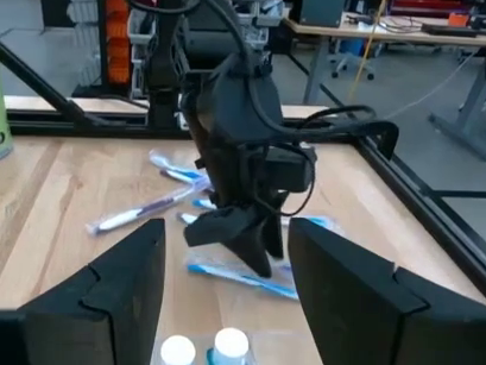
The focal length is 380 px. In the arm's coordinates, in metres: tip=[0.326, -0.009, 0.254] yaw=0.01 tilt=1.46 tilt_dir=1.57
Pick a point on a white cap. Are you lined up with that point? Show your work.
White cap: at (231, 341)
Going straight down, the gripper lands: below the image
Gap right in the image ≈ 0.024 m
Gap up in the image ≈ 0.085 m
Image right, in the arm's axes = (cos(yaw), sin(yaw)) = (cos(0.01), sin(0.01)) = (1.000, 0.010)
Image up, in the arm's axes = (-sin(yaw), cos(yaw)) = (-0.010, 1.000)
Move = gap right × image right + gap up × image up = 0.024 × (1.000, 0.010) + 0.085 × (-0.010, 1.000) = (0.023, 0.085) m
New position = tip + move = (0.326, -0.009) + (0.023, 0.085) = (0.349, 0.076) m
Distance to move = √(0.023² + 0.085²) = 0.088 m
Lined up (within 0.02 m)? 0.088 ≥ 0.02, so no
